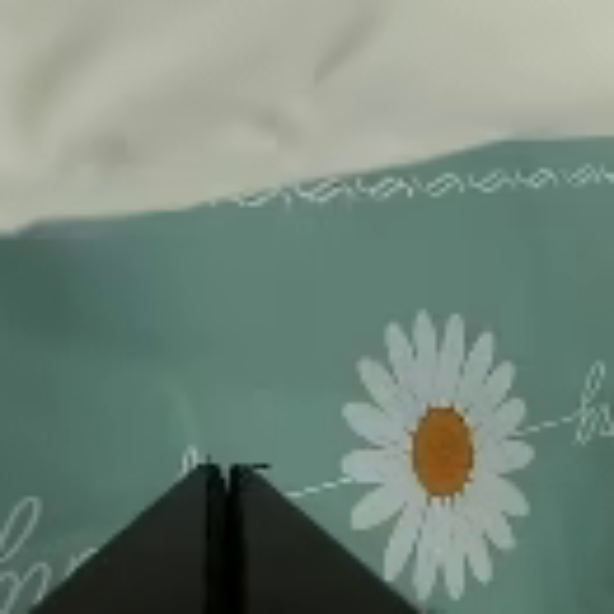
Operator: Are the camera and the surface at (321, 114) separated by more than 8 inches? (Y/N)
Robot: Y
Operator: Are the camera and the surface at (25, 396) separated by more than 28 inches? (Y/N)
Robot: N
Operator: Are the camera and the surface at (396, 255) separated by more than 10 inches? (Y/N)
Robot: Y
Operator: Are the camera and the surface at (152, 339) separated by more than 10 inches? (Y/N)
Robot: Y
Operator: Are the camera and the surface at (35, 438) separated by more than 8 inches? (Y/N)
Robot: Y
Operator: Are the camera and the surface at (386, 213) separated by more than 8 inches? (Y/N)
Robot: Y
